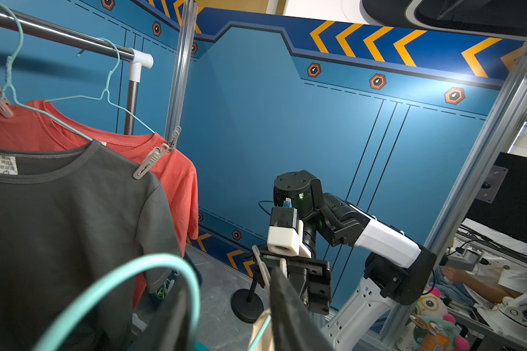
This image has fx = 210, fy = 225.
**find the forward offset of the grey shirt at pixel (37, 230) from the fingertips along the approach axis**
7.5 inches

**Compared with the jaws, is the grey shirt on the left or the right?**
left

